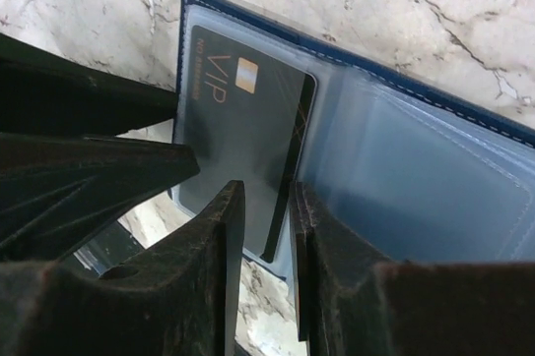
Do you know how far the fingertips are from the black credit card at 248,91? In cm, please. Tell me briefly.
From the end effector fingertips to the black credit card at 248,91 it is 3.5 cm.
